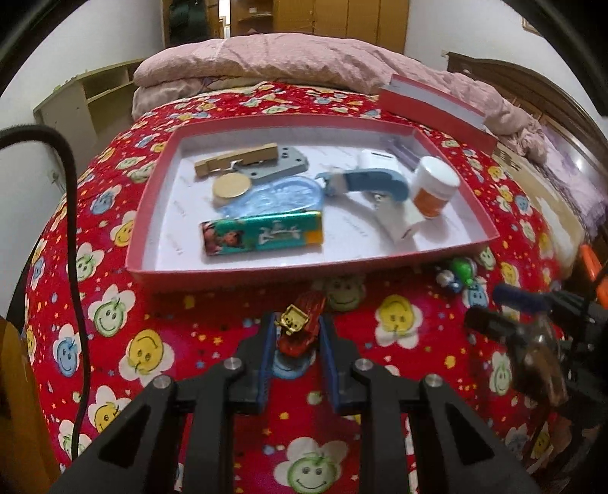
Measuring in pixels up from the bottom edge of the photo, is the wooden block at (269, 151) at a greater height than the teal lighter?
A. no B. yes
B.
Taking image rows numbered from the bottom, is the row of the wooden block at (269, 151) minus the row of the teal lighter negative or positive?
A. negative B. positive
B.
